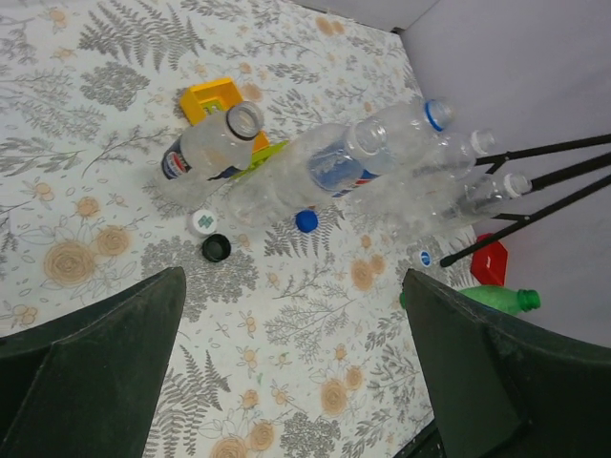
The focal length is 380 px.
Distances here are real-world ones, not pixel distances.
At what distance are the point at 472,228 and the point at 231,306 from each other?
58.0cm

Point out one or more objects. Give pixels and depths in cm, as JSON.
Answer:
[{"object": "yellow block", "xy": [215, 97], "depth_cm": 46.9}]

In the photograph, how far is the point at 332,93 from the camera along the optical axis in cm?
62.4

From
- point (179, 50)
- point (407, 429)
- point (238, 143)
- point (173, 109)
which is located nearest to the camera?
point (238, 143)

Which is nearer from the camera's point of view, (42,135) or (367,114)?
(42,135)

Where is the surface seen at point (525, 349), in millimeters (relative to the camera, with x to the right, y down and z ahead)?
(45, 23, 73)

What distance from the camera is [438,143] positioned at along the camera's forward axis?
18.45 inches

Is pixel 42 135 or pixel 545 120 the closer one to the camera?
pixel 42 135

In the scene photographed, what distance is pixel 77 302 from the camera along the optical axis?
323 mm

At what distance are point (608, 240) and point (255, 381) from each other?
26.69 inches

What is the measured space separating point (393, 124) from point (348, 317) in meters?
0.271

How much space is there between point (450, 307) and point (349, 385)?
40.8 cm

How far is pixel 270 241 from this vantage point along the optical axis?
0.463 metres

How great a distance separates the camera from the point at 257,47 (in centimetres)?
54.7

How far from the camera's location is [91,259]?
339mm

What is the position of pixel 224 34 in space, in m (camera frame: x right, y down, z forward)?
(-0.102, -0.275, 0.516)

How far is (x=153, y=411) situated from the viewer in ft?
0.393

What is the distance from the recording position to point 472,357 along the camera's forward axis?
0.304 ft
